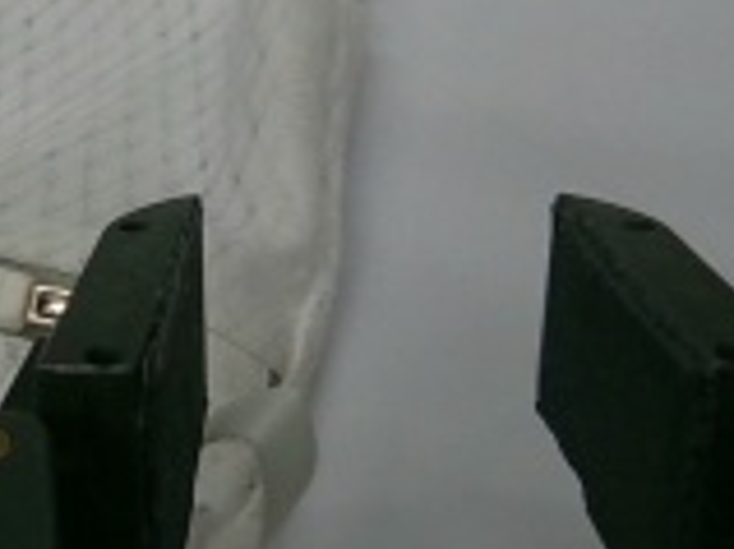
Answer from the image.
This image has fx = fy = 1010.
Q: How much extra distance from the camera does the surface at x=570, y=103 have compared with the surface at x=634, y=325?
A: My estimate is 0.098 m.
Q: depth of the surface at x=376, y=463
A: 0.146 m, roughly.
Q: What's the camera depth reading for the surface at x=43, y=140?
A: About 0.173 m from the camera.
Q: Camera distance of the surface at x=708, y=537?
A: I'd say 0.077 m.
